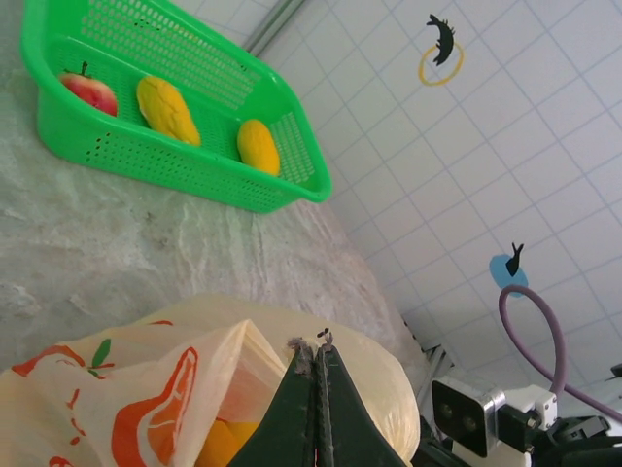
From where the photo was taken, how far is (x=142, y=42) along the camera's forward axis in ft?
1.624

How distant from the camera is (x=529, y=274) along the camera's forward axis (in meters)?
0.661

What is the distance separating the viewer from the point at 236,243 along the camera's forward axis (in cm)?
48.9

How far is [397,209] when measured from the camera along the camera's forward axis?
0.751 meters

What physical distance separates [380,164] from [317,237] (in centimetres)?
22.2

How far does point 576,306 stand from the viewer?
63.6 centimetres

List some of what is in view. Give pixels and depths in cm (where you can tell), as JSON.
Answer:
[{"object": "green basket", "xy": [175, 161], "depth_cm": 38.7}, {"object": "printed plastic bag", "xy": [374, 384]}]

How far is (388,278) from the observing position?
78.8cm

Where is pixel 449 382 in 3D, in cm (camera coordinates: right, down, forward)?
(9.4, 9.9, 25.5)

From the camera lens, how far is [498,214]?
66.7 centimetres

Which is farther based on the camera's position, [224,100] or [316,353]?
[224,100]

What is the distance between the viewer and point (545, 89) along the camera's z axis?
59.7 cm

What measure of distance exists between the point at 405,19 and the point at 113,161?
569 millimetres

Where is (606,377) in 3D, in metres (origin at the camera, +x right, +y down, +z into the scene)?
(0.500, 0.238, 0.635)

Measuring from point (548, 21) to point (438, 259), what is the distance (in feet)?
1.379

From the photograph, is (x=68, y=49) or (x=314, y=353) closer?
(x=314, y=353)

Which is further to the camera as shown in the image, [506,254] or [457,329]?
[457,329]

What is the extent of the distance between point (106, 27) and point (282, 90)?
258 mm
